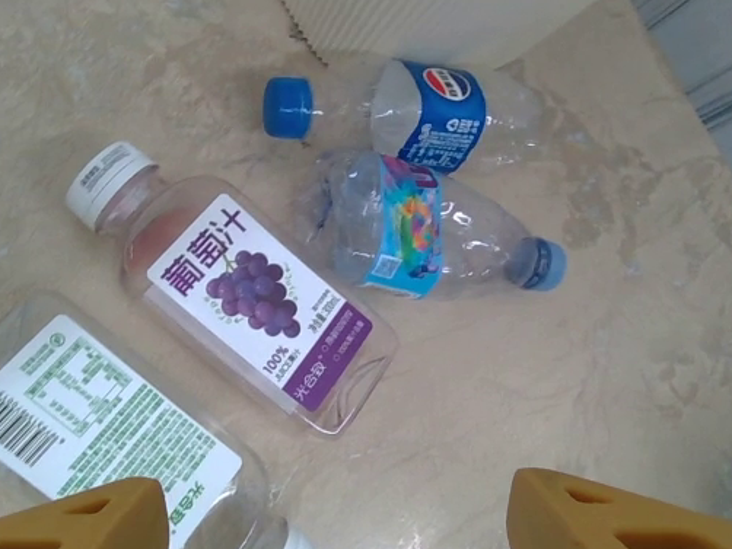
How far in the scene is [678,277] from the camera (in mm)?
444

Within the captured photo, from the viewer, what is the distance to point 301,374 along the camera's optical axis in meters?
0.245

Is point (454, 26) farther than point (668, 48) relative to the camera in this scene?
No

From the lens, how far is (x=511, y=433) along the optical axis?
13.28 inches

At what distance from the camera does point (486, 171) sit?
0.383m

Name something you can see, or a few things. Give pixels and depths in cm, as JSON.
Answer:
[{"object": "blue-labelled bottle", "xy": [433, 112], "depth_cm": 29.9}, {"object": "grape-juice bottle", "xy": [254, 309], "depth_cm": 24.4}, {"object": "colourful label", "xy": [407, 229], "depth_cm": 27.6}, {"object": "white-and-green label", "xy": [101, 433], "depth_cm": 20.4}]

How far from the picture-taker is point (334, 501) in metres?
0.279

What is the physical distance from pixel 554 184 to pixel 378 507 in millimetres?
253

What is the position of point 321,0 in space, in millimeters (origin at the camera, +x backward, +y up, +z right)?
(-314, 150, -25)

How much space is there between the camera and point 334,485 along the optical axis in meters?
0.281

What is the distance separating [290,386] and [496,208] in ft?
0.512

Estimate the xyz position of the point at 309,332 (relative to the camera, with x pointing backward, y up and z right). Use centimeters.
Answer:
(-25.2, -2.6, -2.5)

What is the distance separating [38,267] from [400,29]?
21.2cm

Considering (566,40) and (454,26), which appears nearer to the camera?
(454,26)

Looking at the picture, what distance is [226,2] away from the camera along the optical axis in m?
0.326

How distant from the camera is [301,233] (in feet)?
0.931

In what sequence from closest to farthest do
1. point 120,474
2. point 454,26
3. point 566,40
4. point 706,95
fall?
point 120,474, point 454,26, point 566,40, point 706,95

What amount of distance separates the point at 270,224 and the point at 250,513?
0.124m
